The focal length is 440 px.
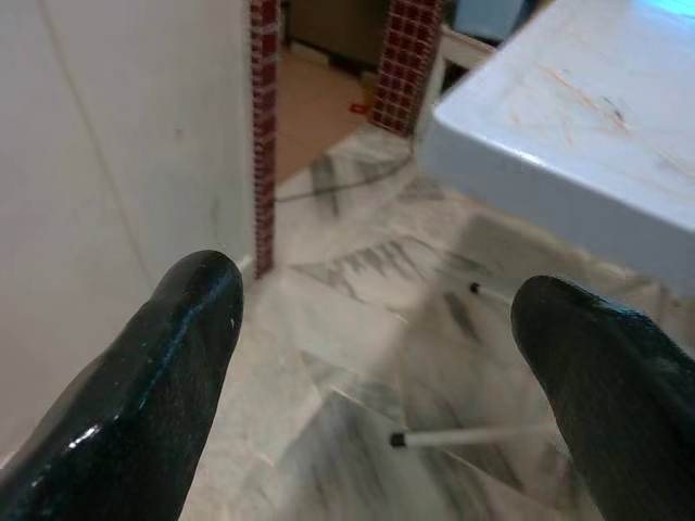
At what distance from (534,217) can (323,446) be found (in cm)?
72.8

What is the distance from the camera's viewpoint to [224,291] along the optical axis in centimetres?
9.0

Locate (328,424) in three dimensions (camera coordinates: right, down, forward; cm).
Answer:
(-5.2, 34.2, 91.6)

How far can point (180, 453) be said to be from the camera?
6.8 centimetres

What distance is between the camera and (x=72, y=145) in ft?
1.881

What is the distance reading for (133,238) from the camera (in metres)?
0.734

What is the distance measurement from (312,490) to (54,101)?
2.483ft

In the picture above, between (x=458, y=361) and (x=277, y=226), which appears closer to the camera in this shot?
(x=458, y=361)

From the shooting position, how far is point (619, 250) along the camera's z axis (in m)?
0.295

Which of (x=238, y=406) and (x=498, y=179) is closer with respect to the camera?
(x=498, y=179)

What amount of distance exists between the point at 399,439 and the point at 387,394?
0.359 feet

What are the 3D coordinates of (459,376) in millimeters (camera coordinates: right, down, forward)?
(252, 272, 1039)

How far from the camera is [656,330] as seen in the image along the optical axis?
74 mm

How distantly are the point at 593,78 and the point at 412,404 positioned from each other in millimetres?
744

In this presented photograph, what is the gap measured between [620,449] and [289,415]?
0.917 m

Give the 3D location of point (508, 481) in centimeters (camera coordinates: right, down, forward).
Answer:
(31.5, 44.7, 88.7)

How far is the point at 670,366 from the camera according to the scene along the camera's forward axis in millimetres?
65

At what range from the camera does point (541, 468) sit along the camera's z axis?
0.915 metres

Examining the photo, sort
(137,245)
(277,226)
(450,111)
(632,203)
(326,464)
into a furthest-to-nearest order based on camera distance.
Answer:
(277,226) > (326,464) > (137,245) > (450,111) > (632,203)

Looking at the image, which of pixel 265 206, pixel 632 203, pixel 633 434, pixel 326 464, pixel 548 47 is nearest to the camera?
pixel 633 434

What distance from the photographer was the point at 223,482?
2.681 ft

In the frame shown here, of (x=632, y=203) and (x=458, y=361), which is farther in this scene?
(x=458, y=361)

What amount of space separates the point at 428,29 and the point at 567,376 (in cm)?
160.3
